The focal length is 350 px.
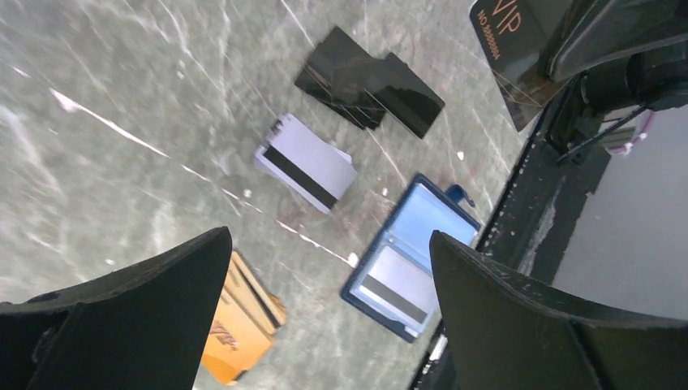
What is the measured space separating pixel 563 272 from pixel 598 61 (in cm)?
37.3

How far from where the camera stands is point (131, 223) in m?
0.300

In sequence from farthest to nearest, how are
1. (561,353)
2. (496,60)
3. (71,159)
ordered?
(71,159), (496,60), (561,353)

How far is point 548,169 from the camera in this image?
0.448 m

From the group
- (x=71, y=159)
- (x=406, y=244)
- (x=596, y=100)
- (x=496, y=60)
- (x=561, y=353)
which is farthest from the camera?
(x=596, y=100)

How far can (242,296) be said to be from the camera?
1.049 feet

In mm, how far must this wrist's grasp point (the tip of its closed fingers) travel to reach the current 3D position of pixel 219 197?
206

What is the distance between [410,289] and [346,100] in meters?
0.208

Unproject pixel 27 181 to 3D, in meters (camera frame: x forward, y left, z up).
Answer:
(0.277, 0.253, 0.012)

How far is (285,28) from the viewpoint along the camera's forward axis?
0.345 metres

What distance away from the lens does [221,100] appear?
325 mm

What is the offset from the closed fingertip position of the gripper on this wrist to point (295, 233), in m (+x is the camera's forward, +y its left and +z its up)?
(0.197, 0.041, -0.018)

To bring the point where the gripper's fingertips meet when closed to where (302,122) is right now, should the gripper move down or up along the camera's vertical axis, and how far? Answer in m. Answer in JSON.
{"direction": "up", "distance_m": 0.092}

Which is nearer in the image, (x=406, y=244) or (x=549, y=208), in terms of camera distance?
(x=406, y=244)

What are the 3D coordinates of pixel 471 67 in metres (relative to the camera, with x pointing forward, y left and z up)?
(0.416, -0.153, 0.155)

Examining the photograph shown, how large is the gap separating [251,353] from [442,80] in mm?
350

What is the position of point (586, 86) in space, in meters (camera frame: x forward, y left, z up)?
(0.449, -0.315, 0.143)

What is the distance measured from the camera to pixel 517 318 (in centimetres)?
7.6

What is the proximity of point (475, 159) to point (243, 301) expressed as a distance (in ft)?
0.984

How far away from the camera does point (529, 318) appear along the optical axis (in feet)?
0.232

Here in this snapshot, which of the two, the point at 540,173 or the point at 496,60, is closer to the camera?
the point at 496,60

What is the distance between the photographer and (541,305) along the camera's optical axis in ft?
0.240

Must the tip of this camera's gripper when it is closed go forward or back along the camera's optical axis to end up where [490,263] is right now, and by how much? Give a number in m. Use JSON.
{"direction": "back", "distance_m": 0.045}

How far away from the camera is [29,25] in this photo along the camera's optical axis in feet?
0.916

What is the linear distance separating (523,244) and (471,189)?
0.101 meters

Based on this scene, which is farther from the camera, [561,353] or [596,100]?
[596,100]

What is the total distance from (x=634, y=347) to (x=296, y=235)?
12.27 inches
